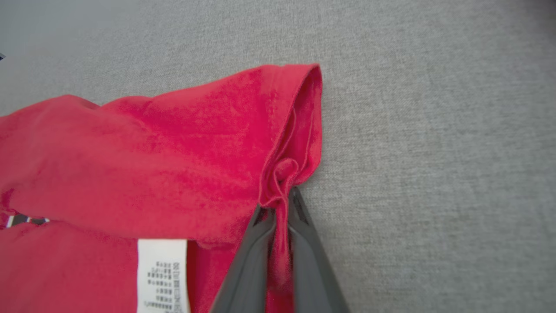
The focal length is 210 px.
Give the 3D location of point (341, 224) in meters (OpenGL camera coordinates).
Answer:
(0.026, -0.027, -0.086)

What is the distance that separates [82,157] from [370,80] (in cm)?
15.8

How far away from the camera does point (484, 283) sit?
0.222ft

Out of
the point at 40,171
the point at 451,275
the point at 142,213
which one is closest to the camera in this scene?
the point at 451,275

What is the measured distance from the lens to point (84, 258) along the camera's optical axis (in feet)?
0.331

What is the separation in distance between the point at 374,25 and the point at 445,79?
0.052m

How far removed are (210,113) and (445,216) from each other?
11.0cm

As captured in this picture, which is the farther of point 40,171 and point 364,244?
point 40,171

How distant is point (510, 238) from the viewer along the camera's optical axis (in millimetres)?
70

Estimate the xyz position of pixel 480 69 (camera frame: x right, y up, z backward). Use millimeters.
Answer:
(95, 40, -95)

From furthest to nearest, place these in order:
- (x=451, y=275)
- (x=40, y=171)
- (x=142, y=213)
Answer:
1. (x=40, y=171)
2. (x=142, y=213)
3. (x=451, y=275)

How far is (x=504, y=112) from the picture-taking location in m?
0.085

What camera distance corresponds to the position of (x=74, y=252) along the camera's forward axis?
0.103m

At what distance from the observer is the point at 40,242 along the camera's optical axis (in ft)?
0.362

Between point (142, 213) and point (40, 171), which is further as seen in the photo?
point (40, 171)

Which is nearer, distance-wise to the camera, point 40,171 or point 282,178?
point 282,178

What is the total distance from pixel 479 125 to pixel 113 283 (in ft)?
0.568

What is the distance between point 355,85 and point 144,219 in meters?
0.119

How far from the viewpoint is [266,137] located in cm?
9.9

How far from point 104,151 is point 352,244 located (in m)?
0.132

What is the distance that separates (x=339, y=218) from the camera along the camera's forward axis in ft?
0.284

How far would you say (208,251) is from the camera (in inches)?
3.52

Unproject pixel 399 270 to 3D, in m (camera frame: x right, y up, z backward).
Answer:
(0.044, -0.041, -0.076)
